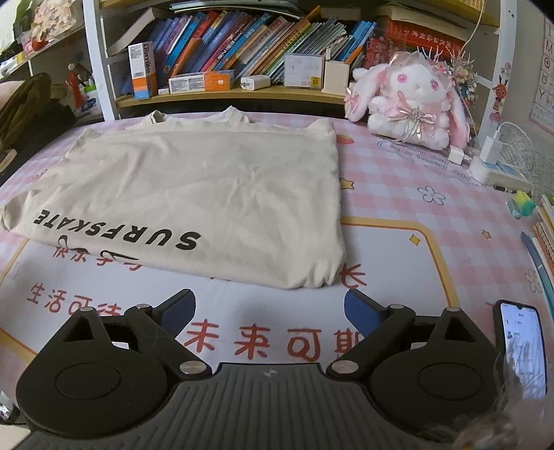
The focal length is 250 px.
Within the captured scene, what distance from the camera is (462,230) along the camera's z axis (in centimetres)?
24.8

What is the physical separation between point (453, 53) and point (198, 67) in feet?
1.989

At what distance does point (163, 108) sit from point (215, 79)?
0.158 meters

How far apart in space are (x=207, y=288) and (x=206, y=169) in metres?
0.184

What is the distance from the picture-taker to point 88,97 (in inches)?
21.37

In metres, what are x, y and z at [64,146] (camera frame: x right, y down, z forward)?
(-0.488, -0.202, 0.457)

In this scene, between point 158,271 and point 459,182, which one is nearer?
point 158,271

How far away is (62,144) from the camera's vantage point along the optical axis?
0.471 m

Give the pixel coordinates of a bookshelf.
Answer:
(225, 93)

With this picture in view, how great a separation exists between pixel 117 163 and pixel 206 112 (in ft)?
0.765

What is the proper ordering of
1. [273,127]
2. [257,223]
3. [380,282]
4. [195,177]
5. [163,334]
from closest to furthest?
1. [163,334]
2. [380,282]
3. [257,223]
4. [195,177]
5. [273,127]

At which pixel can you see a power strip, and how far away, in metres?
[483, 166], 0.317 metres

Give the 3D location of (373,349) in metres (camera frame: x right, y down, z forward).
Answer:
(0.029, 0.032, 0.061)

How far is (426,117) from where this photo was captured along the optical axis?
1.158ft

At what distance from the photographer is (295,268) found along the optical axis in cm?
21.2

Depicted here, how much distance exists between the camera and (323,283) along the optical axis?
20.3cm

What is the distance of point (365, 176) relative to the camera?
0.321 metres

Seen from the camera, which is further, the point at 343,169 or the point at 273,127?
the point at 273,127

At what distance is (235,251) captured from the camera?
0.745 feet

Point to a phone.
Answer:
[523,343]
